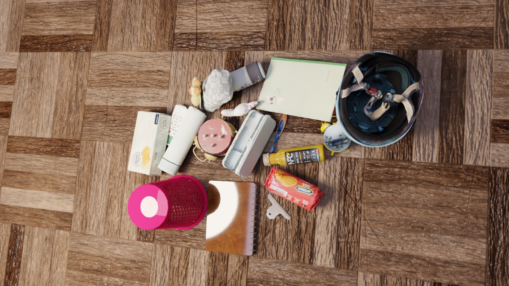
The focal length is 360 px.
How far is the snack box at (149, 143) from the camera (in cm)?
122.9
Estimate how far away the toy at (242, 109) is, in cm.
116.6
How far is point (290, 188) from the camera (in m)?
1.06
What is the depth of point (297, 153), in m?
1.09
